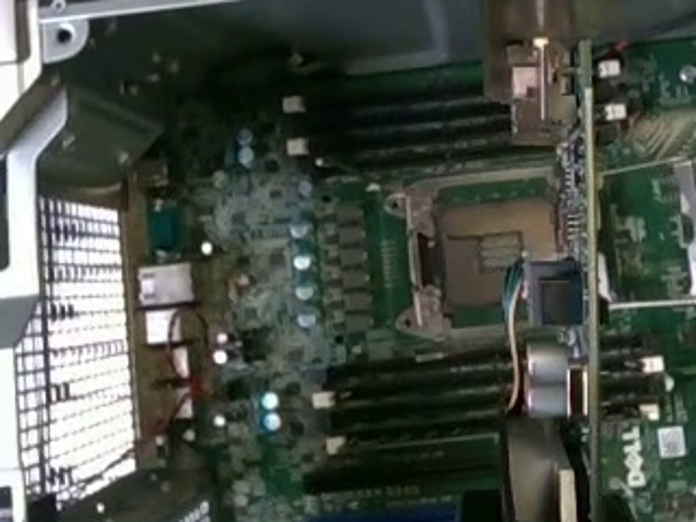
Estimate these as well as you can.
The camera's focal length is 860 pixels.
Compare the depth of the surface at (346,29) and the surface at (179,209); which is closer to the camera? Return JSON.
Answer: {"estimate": "surface at (346,29)"}
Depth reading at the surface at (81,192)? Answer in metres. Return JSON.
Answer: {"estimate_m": 0.355}
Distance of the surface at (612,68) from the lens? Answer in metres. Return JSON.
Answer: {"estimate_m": 0.372}
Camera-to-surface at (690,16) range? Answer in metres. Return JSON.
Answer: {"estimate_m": 0.345}
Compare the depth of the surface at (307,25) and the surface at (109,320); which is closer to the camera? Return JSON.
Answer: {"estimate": "surface at (307,25)"}
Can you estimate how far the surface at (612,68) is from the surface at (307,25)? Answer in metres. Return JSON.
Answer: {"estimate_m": 0.146}
